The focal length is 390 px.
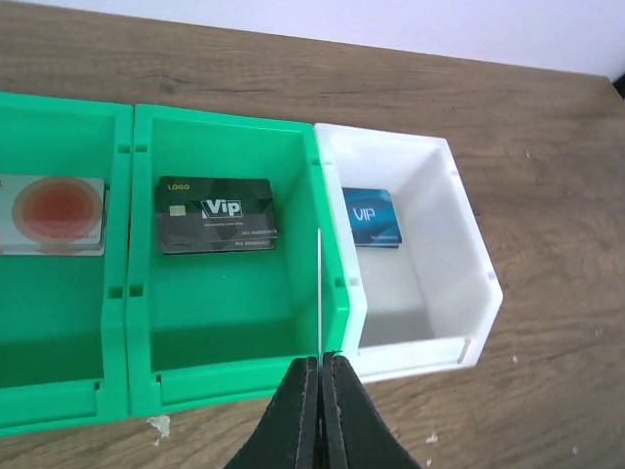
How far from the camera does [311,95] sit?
418mm

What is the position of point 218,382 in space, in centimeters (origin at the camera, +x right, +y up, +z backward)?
(-5.4, -8.5, -22.5)

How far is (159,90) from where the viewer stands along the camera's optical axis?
35.8cm

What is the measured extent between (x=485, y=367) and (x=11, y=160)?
39.4cm

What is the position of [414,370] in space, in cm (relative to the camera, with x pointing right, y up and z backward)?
(7.4, -9.9, -28.2)

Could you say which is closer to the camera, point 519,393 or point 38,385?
point 38,385

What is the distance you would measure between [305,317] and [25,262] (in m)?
0.19

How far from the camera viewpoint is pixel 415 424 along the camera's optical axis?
0.29 metres

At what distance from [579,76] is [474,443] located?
0.64 metres

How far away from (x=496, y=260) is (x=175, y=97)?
1.154ft

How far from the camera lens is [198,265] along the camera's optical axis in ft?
0.96

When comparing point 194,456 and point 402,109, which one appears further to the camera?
point 402,109

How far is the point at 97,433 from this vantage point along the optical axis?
0.758 ft

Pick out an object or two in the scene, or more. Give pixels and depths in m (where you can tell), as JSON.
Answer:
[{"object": "blue credit card", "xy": [372, 216], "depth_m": 0.354}, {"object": "thin card", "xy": [319, 294]}, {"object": "black card", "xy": [216, 215], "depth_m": 0.297}, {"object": "red circle", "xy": [49, 214], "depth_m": 0.264}, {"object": "green bin", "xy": [339, 294], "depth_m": 0.233}, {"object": "white bin", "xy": [474, 284], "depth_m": 0.287}]

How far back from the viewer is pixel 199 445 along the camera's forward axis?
24.5cm

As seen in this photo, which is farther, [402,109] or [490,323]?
[402,109]

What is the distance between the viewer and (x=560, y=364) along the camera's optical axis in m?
0.36

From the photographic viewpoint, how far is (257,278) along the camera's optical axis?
0.30 meters
